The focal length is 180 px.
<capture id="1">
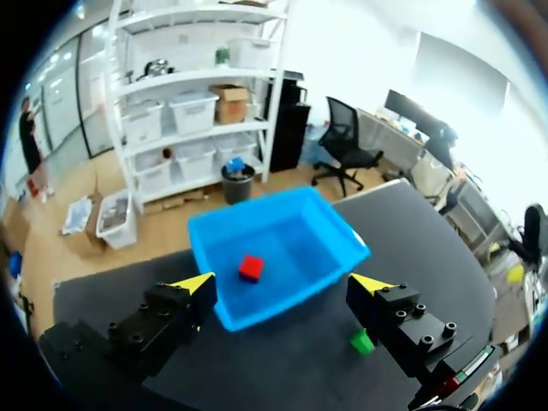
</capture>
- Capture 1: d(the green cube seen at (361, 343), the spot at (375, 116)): 258 cm.
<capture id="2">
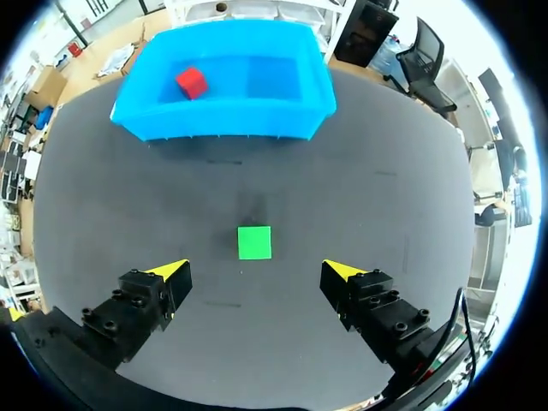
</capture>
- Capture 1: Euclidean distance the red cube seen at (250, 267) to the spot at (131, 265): 22 cm.
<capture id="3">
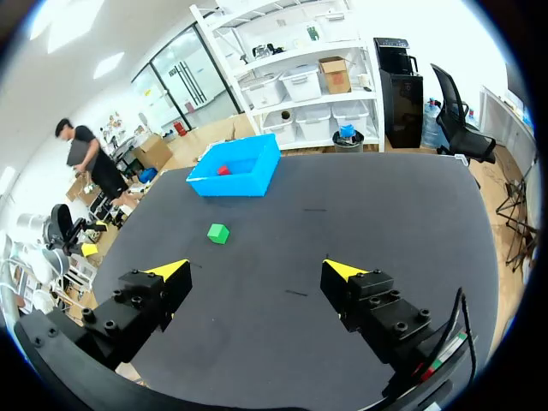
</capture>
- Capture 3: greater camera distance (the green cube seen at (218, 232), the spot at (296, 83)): The spot at (296, 83).
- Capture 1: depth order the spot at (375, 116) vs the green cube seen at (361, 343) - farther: The spot at (375, 116).
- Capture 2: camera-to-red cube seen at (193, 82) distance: 17 cm.
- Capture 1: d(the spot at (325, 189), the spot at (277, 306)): 167 cm.
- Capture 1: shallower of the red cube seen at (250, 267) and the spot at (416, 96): The red cube seen at (250, 267).
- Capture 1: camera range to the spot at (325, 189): 175 cm.
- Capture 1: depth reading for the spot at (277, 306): 18 cm.
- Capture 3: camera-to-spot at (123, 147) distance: 307 cm.
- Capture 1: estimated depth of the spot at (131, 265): 23 cm.
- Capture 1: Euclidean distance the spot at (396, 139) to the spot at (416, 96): 100 cm.
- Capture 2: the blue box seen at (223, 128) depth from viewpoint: 18 cm.
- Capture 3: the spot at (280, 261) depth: 29 cm.
